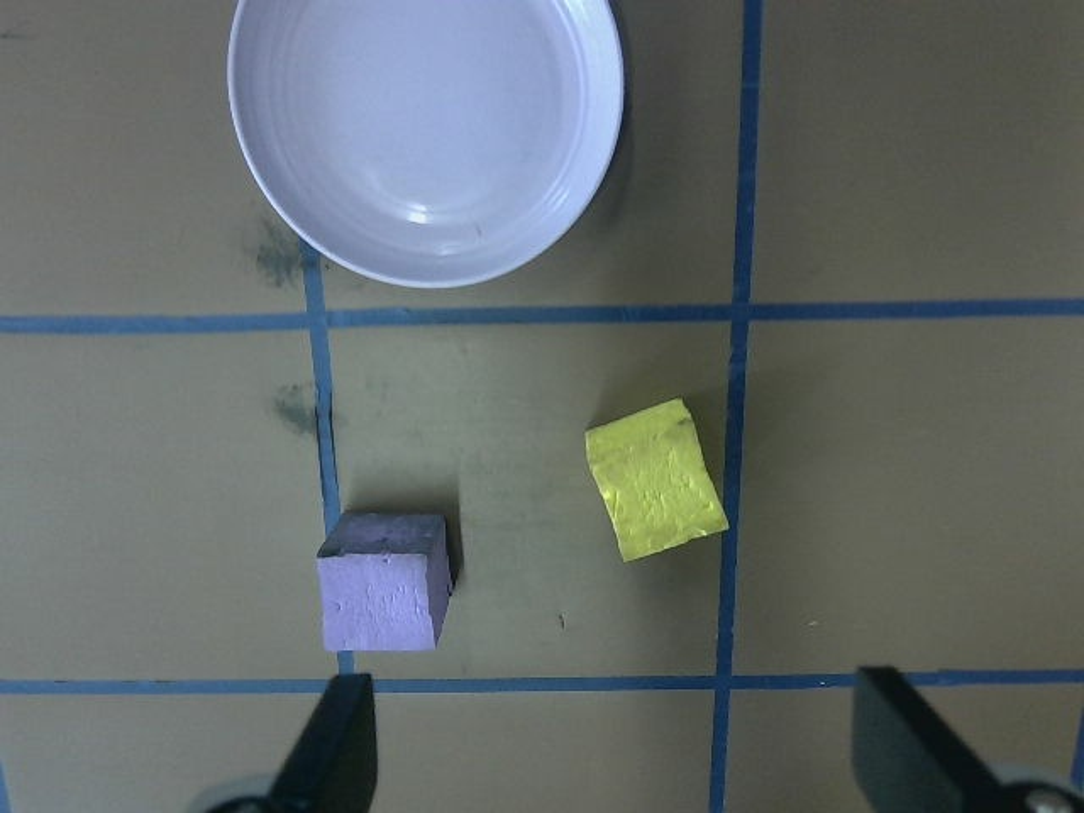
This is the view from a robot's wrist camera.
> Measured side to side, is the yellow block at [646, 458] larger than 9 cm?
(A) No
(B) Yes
A
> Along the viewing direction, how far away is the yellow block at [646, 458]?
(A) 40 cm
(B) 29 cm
A
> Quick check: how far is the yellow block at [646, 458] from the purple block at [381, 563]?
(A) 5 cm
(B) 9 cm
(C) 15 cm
C
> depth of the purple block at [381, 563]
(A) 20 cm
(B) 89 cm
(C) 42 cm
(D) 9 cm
C
